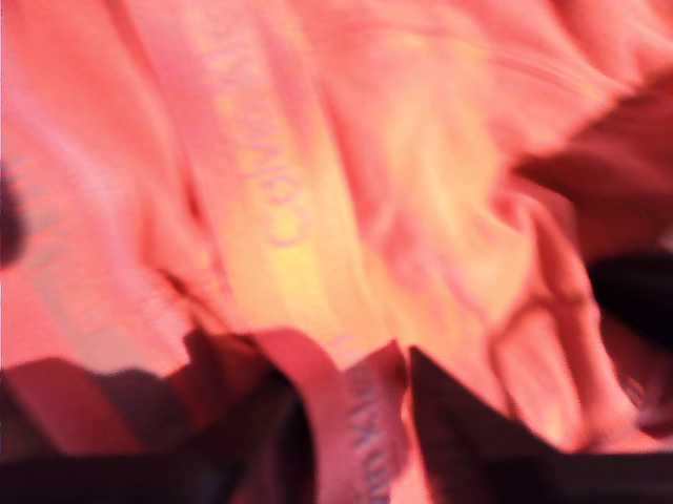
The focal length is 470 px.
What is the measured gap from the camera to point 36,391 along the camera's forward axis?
0.304 ft

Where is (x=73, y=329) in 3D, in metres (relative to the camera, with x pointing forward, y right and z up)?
(0.096, -0.055, -0.014)

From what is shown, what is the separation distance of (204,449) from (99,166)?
0.194ft

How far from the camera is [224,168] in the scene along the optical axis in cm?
10.7

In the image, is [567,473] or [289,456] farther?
[289,456]

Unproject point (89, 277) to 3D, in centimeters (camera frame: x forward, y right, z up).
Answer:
(9.7, -5.2, -0.3)

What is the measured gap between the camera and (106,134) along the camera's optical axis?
0.098 metres

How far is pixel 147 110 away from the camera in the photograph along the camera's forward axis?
0.101 m

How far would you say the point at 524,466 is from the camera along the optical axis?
2.50 inches

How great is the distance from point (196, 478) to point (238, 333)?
49 mm

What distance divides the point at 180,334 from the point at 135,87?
0.053 m

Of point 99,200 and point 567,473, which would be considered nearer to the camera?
point 567,473

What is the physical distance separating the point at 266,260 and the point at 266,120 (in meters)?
0.033

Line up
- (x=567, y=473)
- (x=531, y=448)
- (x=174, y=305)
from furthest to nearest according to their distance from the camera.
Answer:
(x=174, y=305), (x=531, y=448), (x=567, y=473)

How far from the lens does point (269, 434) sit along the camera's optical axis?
0.090 meters

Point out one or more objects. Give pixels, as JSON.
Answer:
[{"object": "underwear", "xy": [421, 158]}]

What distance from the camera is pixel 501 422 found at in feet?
0.289

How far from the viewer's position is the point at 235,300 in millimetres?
108
